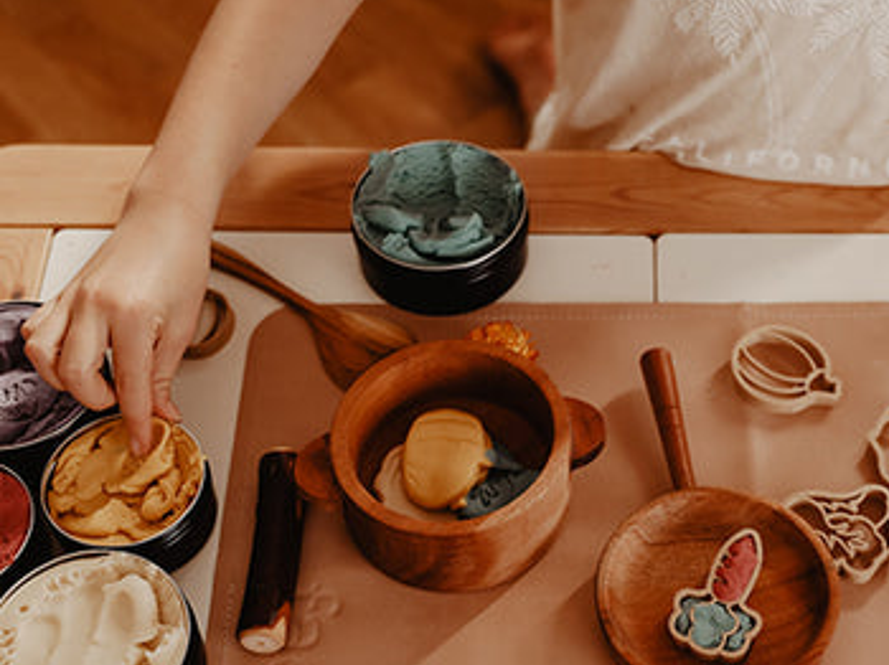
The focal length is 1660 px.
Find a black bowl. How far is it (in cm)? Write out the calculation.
Location: (433, 206)
Endpoints: (354, 191), (524, 262)
Size in the image = √((524 − 354)² + (262 − 191)²) = 184 px
Real size ≈ 8.9 cm
Depth = focal length × real size ÷ size in the image = 1660 × 8.9 ÷ 184 = 80.3 cm
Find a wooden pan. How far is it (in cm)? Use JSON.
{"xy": [687, 562], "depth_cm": 73.1}
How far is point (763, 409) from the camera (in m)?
0.785
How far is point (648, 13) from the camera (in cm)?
84.9
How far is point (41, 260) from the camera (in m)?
0.829
